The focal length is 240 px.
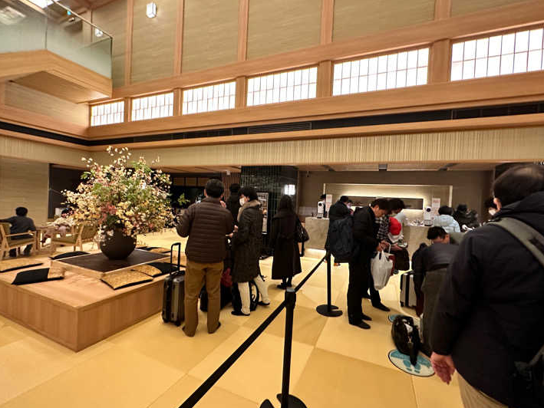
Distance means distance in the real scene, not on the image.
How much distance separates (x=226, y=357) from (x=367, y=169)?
23.1 feet

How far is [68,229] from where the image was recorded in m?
6.07

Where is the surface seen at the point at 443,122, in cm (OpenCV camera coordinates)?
(294, -140, 414)

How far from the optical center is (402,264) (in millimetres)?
4204

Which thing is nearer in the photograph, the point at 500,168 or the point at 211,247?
the point at 211,247

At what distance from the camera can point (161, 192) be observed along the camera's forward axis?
3.53 m

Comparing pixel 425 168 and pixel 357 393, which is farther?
pixel 425 168

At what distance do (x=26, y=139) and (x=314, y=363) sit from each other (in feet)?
29.5

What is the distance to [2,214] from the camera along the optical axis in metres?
8.27

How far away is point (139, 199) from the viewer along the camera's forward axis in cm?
328

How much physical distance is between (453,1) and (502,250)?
587 centimetres

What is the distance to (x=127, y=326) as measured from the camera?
9.54 feet

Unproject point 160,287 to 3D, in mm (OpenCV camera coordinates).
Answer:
(-1494, 1129, 3303)

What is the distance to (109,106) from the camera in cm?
826

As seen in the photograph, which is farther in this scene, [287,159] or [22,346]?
[287,159]

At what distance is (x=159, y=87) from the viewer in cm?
709

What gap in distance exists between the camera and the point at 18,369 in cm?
218

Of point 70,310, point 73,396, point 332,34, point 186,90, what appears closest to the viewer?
point 73,396

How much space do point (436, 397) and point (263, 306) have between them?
2195mm

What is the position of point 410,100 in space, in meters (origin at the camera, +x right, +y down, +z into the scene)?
(2.49, -1.85, 4.35)

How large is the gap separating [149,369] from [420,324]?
9.61 ft

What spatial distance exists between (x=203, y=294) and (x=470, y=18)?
631cm

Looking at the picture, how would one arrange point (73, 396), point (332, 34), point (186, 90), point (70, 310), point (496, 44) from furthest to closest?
point (186, 90), point (332, 34), point (496, 44), point (70, 310), point (73, 396)
